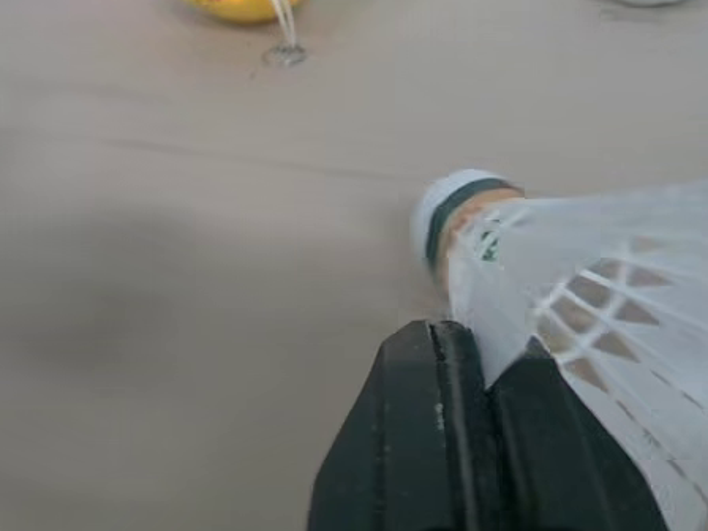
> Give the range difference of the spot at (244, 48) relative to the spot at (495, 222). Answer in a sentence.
I'd say 0.122 m.
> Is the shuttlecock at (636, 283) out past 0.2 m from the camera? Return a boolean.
false
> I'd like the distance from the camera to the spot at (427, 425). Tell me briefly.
Roughly 0.063 m.
